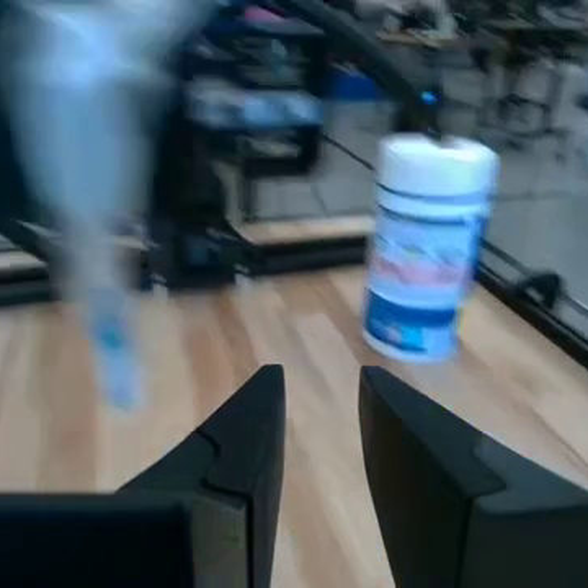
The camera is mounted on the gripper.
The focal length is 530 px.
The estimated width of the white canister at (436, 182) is 4 inches.
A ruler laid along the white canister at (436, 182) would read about 9 inches.
